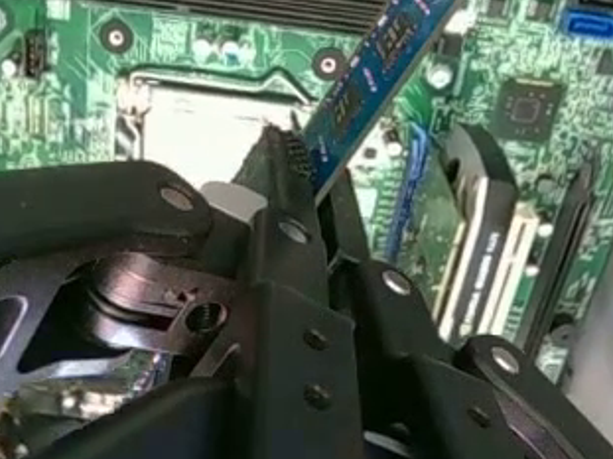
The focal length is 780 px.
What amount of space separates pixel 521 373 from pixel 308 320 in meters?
0.042

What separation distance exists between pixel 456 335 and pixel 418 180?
61mm

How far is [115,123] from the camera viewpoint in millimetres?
283

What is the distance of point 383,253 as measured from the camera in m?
0.311

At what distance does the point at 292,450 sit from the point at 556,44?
22.9 centimetres

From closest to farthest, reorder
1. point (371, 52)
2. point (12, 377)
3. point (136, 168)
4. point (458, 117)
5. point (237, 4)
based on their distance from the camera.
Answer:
point (12, 377) < point (136, 168) < point (371, 52) < point (237, 4) < point (458, 117)

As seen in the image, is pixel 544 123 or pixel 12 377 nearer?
pixel 12 377

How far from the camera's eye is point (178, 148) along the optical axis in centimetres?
28.4

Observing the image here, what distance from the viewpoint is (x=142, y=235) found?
109 millimetres

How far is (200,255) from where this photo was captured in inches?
4.81

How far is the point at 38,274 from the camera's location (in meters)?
0.096

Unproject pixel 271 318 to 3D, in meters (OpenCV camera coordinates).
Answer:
(-0.004, 0.011, 0.097)

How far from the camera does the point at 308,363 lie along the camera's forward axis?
0.301ft

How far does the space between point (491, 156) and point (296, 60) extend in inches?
3.11

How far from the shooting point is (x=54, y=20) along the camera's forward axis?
0.266 meters

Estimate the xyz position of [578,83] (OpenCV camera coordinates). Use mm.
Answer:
(93, -50, 279)

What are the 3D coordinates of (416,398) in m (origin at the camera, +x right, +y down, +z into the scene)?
(0.014, 0.022, 0.101)

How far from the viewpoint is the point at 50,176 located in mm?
105

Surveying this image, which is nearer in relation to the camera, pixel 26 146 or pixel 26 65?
pixel 26 65

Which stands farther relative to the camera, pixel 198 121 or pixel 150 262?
pixel 198 121

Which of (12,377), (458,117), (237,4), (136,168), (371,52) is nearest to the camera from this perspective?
(12,377)

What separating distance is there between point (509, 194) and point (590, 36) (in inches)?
3.10
